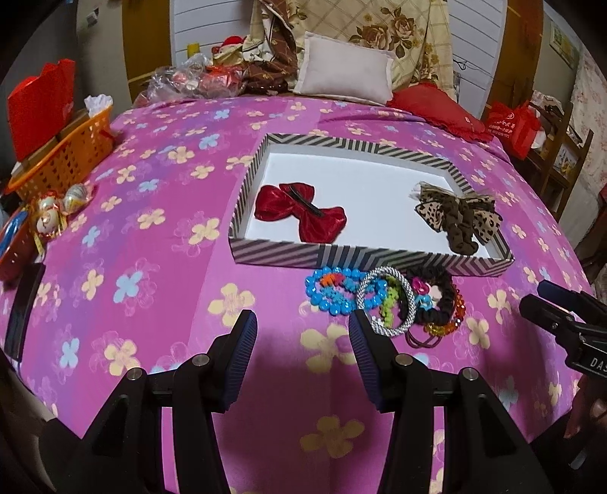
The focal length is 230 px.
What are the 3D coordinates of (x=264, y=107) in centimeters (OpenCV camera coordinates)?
(-10.5, -39.6, 52.9)

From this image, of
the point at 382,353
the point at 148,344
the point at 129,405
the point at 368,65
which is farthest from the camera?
the point at 368,65

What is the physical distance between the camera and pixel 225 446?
119 mm

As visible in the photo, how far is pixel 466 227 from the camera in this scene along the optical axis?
9.90 inches

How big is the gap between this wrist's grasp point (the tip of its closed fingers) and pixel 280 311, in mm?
66

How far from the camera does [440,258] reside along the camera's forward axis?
0.196m

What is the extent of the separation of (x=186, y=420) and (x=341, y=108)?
2.155ft

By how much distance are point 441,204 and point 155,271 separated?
0.363 m

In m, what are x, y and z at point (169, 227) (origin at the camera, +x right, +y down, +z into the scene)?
(-0.160, -0.033, 0.243)

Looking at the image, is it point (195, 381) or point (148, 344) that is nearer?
point (195, 381)

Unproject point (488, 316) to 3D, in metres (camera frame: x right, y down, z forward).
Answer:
(0.206, 0.068, 0.194)

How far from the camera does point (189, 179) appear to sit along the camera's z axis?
0.305 m

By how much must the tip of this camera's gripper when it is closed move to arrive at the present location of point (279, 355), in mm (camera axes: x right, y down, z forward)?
(-19, 42, 38)

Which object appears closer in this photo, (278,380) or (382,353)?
(382,353)

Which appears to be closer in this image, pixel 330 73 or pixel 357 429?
pixel 357 429

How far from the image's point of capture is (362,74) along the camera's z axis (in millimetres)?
716

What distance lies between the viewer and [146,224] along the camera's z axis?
245 mm

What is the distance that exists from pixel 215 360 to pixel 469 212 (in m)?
0.324

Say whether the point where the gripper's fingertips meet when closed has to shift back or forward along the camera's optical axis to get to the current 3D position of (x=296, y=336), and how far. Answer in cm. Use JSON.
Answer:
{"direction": "forward", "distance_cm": 4.9}

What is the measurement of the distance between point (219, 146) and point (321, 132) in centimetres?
20.5

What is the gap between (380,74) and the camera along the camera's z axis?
2.403ft

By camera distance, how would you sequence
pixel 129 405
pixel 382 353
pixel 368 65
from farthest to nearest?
pixel 368 65, pixel 382 353, pixel 129 405

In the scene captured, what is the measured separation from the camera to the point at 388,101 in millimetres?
734

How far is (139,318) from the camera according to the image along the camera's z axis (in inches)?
6.78

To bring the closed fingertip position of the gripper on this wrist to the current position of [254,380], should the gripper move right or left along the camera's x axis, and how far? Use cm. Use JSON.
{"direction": "left", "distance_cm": 3.7}

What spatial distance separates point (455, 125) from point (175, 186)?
2.701ft

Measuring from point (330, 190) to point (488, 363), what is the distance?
280 millimetres
